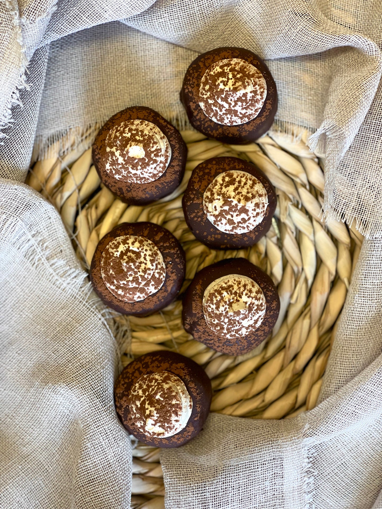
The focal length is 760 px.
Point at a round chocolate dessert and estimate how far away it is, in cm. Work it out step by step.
Pixel: (139, 155)
Edge pixels: (116, 113), (162, 197)
Span in the image = √((162 − 116)² + (197 − 113)²) = 96 px
True span ≈ 6.9 cm
Distance from the camera = focal length × true span / span in the image = 760 × 6.9 / 96 = 54.6 cm
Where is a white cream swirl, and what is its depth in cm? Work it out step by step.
Pixel: (232, 91)
Edge pixels: (204, 113), (259, 71)
Span in the image = √((259 − 204)² + (113 − 71)²) = 69 px
True span ≈ 4.9 cm
Distance from the camera = focal length × true span / span in the image = 760 × 4.9 / 69 = 54.0 cm
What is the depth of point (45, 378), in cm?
55.8
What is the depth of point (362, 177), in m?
0.555
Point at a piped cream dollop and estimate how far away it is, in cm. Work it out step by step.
Pixel: (137, 152)
Edge pixels: (106, 147), (170, 157)
Span in the image = √((170 − 106)² + (157 − 147)²) = 65 px
True span ≈ 4.7 cm
Distance from the camera = focal length × true span / span in the image = 760 × 4.7 / 65 = 55.0 cm
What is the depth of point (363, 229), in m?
0.558
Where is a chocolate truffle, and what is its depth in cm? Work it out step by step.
Pixel: (231, 306)
Edge pixels: (186, 330), (273, 283)
Span in the image = √((273 − 186)² + (330 − 283)²) = 99 px
True span ≈ 7.1 cm
Distance from the camera = focal length × true span / span in the image = 760 × 7.1 / 99 = 54.5 cm
